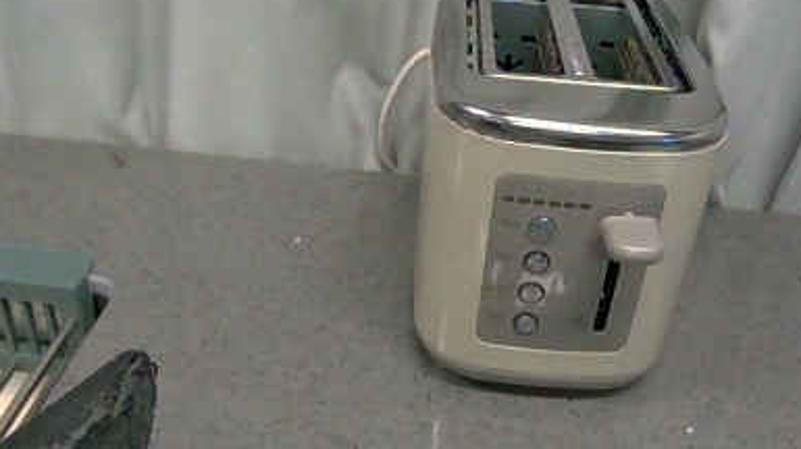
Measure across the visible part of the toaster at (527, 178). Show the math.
Actual size ≈ 14.3 cm
Endpoints: (424, 170), (708, 193)
Size in pixels = √((708 - 424)² + (193 - 170)²) = 285 px
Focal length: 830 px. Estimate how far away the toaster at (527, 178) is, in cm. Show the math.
Distance = focal length · actual size / size in pixels = 830 · 14.3 / 285 = 41.6 cm
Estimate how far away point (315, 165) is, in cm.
69.7
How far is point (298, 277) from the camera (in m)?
0.569
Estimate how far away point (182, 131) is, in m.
0.681
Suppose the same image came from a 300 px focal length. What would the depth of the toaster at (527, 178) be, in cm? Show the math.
Distance = focal length · actual size / size in pixels = 300 · 14.3 / 285 = 15.1 cm
